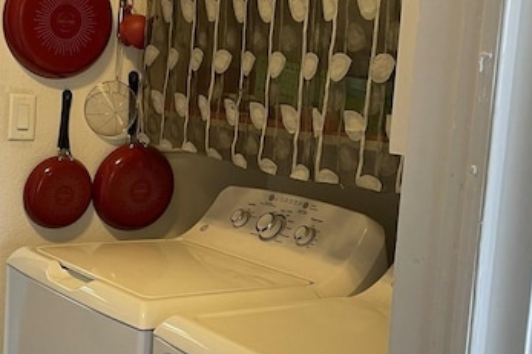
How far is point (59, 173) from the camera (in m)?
2.432
